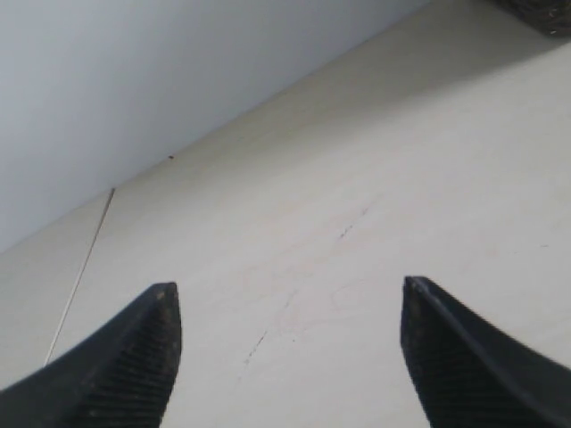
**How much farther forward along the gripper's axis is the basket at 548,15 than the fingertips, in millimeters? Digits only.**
346

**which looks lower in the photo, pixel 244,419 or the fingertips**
Pixel 244,419

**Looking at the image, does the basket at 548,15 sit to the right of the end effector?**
Yes

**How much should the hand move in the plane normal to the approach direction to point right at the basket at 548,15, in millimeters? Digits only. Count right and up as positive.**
(245, 83)

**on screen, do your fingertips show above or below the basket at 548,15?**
Below

